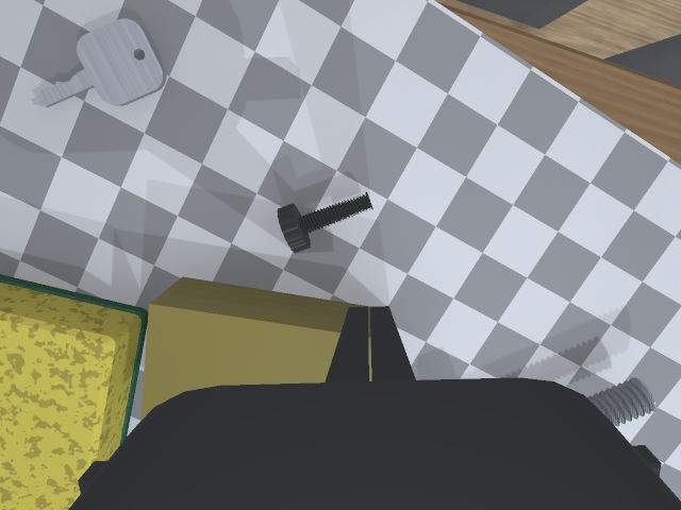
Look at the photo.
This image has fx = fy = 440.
Prompt: What's the distance from my viewpoint to the key at (112, 67)?
[A] 17 cm [B] 4 cm [C] 10 cm [D] 6 cm
Response: [A]

Prompt: From this vantage point, how far off is the bolt at (315, 220)?
[A] 18 cm [B] 64 cm [C] 123 cm [D] 34 cm
Response: [A]

Prompt: Is the sponge at (22, 392) nearer than 29 cm to the camera or not?
[A] No [B] Yes
Response: [B]

Prompt: What depth does the camera see the block at (236, 338) at?
[A] 155 cm [B] 35 cm [C] 17 cm [D] 74 cm
Response: [C]

